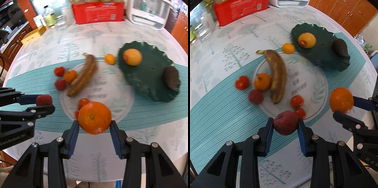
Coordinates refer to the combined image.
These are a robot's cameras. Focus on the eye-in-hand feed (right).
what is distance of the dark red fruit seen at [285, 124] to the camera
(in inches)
The depth is 4.0 inches.

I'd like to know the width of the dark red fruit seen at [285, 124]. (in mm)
I'd estimate 32 millimetres.

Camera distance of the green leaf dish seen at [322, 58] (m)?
Somewhere near 0.249 metres.

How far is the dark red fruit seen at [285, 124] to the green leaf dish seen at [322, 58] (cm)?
Around 25.0 centimetres.

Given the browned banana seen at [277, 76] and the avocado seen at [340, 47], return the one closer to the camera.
The browned banana is nearer the lens.

